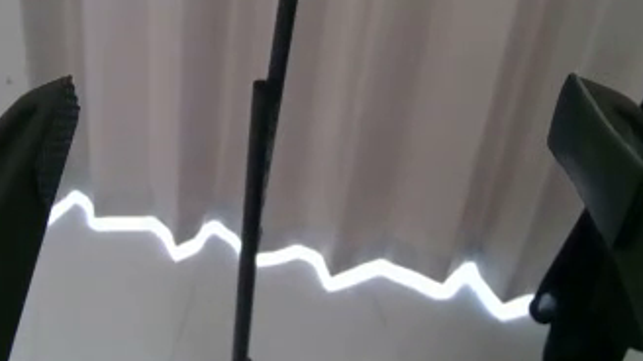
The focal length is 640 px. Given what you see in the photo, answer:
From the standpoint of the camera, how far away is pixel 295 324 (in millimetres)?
1427

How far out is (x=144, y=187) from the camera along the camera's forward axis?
1.547 metres

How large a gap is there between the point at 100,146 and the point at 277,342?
0.603 meters

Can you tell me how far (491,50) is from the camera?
4.136ft

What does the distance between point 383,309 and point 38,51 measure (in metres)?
0.949

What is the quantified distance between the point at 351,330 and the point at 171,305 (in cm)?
39.6

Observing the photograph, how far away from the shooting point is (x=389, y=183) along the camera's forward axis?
5.000 feet

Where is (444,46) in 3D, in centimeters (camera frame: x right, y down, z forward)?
(23.4, -26.4, 124.8)

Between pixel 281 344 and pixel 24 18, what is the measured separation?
86.4 cm

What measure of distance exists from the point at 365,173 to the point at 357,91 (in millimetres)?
216

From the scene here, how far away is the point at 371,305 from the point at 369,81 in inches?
20.34

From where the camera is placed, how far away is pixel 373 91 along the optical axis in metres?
1.328

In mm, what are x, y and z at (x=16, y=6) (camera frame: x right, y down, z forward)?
(-619, -350, 1212)

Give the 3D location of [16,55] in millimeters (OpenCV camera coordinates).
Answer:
(-655, -266, 1293)

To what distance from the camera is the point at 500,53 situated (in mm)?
1263

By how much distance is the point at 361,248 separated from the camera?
159.9cm

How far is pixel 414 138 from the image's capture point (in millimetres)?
1406

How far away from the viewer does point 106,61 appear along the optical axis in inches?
53.13
